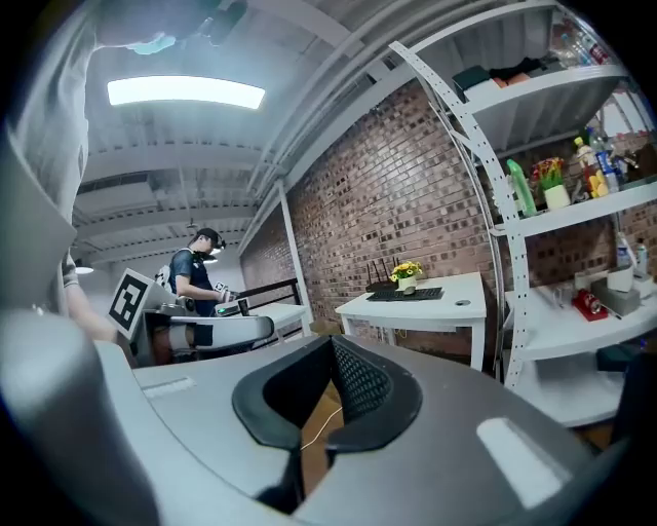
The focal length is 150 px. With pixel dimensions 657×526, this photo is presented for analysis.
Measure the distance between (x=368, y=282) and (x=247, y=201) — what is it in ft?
11.316

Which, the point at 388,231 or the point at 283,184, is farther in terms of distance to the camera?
the point at 283,184

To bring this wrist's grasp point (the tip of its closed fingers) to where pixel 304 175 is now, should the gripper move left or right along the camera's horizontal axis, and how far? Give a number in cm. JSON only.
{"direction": "left", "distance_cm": 36.0}

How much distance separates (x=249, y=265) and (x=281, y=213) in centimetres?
289.8

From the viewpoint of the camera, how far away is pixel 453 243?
0.902 metres

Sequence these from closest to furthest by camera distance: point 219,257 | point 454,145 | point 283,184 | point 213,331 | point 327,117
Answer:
point 213,331 < point 454,145 < point 327,117 < point 283,184 < point 219,257

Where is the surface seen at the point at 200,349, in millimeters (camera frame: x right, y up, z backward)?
(-124, -86, -110)

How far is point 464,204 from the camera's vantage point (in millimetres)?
804

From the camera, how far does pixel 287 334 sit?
1934 millimetres

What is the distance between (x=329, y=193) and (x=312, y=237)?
2.065ft

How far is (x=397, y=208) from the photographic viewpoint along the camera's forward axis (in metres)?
1.170

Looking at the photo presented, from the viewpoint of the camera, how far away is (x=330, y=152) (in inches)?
63.48

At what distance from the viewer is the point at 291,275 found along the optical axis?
2.654 metres

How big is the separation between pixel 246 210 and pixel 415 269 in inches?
154.27

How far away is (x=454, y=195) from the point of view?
84.2 cm

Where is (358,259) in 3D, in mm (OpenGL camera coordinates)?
(288, 2, -1548)

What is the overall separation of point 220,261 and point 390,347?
18.598ft

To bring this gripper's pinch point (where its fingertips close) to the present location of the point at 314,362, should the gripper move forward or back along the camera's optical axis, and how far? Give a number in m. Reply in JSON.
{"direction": "back", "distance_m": 0.019}

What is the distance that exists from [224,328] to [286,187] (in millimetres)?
2678

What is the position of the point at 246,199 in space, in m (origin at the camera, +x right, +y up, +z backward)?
(-1.974, 1.416, -3.281)

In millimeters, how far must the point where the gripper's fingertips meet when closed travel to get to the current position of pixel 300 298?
2225

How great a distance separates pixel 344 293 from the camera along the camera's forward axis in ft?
5.784

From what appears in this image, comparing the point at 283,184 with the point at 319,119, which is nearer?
the point at 319,119

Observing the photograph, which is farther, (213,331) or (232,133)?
(232,133)

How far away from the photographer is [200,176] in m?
1.996

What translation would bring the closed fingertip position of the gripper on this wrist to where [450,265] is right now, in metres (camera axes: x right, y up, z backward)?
(0.852, 0.011, -0.828)

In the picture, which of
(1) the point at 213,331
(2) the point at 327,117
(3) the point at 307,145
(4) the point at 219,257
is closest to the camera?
(1) the point at 213,331
